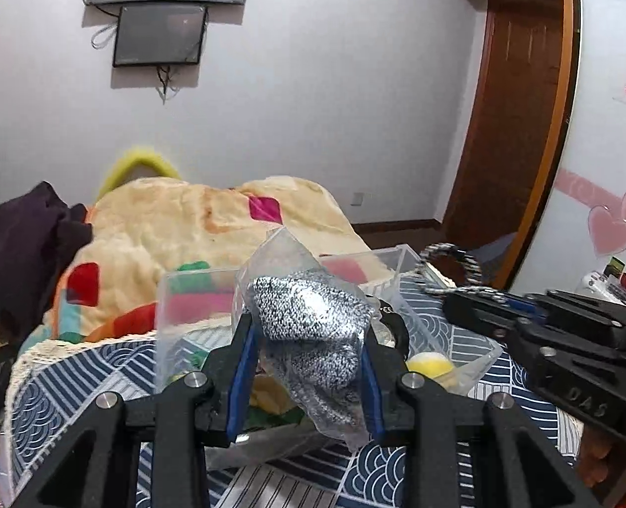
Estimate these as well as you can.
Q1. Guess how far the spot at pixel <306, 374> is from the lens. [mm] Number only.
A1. 98

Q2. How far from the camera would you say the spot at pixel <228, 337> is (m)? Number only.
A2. 0.289

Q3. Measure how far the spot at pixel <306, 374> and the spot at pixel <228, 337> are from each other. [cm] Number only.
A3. 21.2

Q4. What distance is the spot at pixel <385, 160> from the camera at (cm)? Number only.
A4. 188.9

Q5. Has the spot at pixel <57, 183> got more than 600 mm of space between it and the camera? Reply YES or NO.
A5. YES

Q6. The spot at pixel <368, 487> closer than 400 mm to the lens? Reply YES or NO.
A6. YES

